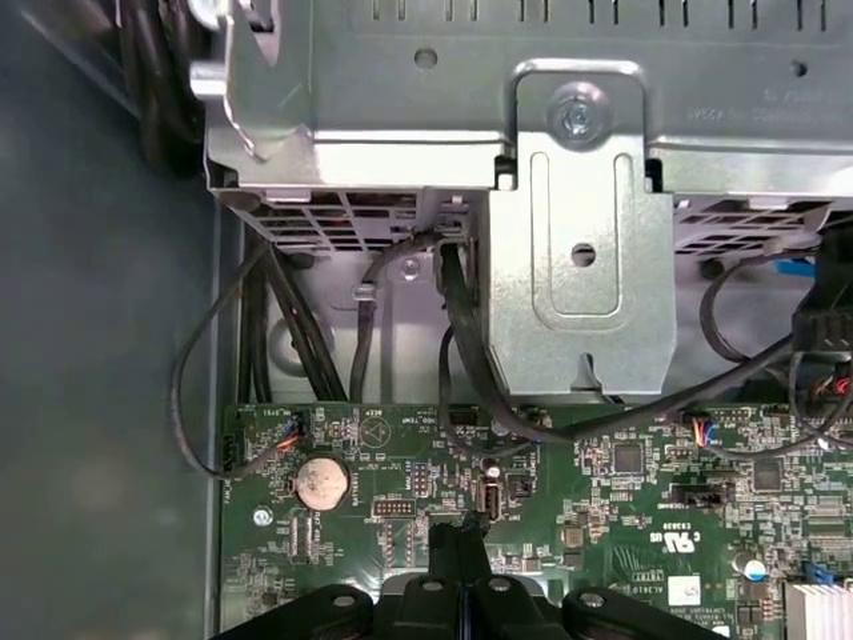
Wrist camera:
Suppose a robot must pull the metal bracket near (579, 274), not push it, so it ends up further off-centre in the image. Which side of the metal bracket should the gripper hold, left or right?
Right

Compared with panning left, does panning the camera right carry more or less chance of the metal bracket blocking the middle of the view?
More

